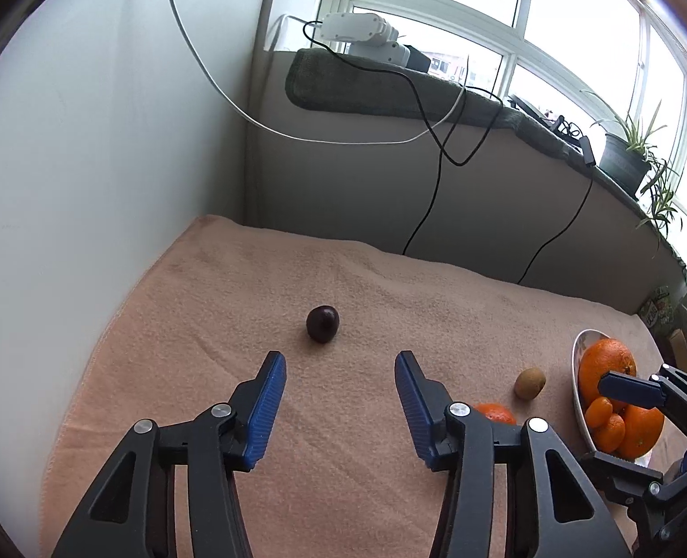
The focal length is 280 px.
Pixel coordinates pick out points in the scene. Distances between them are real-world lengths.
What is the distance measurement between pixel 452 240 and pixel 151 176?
402mm

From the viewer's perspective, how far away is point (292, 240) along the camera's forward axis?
25.8 centimetres

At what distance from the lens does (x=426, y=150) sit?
327 millimetres

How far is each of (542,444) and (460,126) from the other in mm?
365

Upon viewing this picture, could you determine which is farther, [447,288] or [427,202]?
[427,202]

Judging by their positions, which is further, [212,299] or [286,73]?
[286,73]

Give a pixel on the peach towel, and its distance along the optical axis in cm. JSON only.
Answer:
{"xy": [212, 302], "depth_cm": 18.7}

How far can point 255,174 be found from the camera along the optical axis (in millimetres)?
374

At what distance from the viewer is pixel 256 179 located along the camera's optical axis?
0.378m

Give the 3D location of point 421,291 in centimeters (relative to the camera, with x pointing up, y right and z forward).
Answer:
(-1.1, 7.0, 23.9)

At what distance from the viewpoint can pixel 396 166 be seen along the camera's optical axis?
34.7cm

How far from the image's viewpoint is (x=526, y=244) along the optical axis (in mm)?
401

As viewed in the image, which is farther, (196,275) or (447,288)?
(447,288)

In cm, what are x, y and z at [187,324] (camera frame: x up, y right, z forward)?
(-3.1, -10.9, 16.8)

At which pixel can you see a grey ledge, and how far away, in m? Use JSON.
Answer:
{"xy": [391, 101], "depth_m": 0.292}

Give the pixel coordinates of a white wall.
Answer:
(100, 168)

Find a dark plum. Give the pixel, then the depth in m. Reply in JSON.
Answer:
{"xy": [322, 324], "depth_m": 0.178}

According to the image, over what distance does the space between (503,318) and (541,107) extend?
1.217 m

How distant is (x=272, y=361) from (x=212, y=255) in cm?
15.2

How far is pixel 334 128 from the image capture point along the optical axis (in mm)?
323

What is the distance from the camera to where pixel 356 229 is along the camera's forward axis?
413mm
